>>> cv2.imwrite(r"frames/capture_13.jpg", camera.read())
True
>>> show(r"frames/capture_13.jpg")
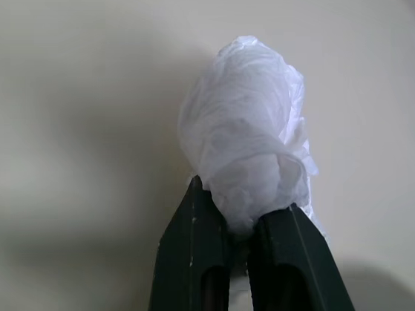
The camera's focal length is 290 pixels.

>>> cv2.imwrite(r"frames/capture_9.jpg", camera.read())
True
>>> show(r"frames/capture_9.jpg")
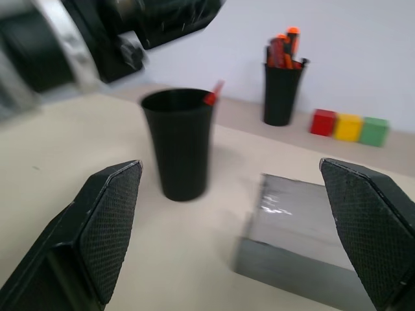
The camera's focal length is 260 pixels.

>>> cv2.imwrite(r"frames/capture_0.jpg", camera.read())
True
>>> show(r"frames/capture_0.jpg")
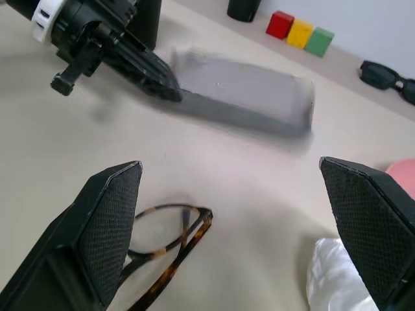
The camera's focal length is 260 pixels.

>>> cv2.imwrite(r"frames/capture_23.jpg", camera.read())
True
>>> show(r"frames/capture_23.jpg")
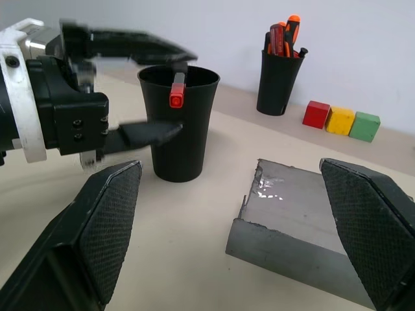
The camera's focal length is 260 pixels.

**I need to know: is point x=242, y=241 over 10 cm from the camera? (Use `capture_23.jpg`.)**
yes

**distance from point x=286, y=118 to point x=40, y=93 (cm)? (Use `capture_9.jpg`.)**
about 44.7 cm

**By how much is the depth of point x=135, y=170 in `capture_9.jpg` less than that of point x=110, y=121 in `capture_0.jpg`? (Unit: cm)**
13.6 cm

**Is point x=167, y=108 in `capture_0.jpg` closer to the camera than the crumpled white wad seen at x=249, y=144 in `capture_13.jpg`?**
no

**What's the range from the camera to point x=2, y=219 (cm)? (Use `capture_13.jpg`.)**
about 8.7 cm

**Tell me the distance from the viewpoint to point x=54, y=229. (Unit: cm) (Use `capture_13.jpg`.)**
about 9.3 cm

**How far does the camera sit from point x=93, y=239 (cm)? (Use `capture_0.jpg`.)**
about 6.2 cm

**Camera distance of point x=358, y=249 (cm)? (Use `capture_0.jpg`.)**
about 7.6 cm

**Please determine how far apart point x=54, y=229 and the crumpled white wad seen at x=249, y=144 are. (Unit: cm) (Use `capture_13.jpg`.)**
about 6.9 cm

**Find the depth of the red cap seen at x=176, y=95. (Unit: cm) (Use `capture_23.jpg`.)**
about 16.4 cm

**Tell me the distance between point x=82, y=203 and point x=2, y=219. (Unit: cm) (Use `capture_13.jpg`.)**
about 2.4 cm

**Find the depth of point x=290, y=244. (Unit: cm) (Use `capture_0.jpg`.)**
about 18.9 cm

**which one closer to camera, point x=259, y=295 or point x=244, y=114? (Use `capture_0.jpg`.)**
point x=259, y=295

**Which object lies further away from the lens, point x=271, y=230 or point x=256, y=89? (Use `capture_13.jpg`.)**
point x=256, y=89

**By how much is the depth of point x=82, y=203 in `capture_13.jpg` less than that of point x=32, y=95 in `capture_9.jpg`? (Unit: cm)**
4.0 cm

